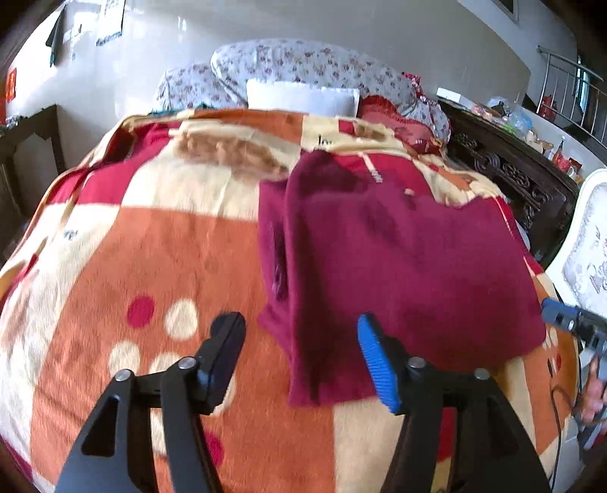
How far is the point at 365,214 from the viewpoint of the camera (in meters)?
0.207

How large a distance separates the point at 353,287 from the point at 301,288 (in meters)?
0.041

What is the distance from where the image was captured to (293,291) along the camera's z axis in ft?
0.535

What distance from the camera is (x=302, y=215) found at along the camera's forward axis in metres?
0.192

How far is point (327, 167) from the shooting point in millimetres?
237

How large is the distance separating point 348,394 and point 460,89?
1787 mm

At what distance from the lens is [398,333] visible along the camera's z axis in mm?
159

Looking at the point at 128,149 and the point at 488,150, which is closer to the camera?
the point at 128,149

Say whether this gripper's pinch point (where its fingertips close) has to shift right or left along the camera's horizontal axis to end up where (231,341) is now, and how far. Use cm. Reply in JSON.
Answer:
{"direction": "left", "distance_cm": 3.0}

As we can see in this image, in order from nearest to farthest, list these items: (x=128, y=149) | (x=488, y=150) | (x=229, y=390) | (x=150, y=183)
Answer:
(x=229, y=390)
(x=150, y=183)
(x=128, y=149)
(x=488, y=150)

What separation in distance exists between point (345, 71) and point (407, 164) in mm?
602

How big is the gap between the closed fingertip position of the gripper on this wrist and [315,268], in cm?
5.3

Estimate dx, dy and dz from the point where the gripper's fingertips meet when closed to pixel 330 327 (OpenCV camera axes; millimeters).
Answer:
(21, 17, 31)

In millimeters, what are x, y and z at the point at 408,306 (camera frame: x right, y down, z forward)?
(84, 41, 169)

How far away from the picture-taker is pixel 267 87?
65.7cm

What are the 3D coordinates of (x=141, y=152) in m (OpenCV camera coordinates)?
(-0.289, -0.186, 0.317)

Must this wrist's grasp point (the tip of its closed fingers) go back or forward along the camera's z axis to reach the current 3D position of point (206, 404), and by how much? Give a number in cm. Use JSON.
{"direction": "back", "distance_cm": 7.1}

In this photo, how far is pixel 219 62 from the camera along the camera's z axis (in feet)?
2.030

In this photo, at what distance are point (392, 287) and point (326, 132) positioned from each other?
41.4 centimetres

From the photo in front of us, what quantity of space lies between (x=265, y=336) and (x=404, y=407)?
140 millimetres

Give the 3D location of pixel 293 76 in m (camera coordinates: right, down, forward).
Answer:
(-0.030, -0.669, 0.683)

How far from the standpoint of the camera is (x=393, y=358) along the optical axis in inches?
3.05

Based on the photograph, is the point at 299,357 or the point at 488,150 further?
the point at 488,150

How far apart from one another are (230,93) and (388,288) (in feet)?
2.839

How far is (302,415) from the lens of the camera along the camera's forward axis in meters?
0.138

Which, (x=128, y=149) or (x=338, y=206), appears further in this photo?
(x=128, y=149)

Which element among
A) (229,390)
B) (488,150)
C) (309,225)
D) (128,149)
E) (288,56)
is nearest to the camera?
(229,390)
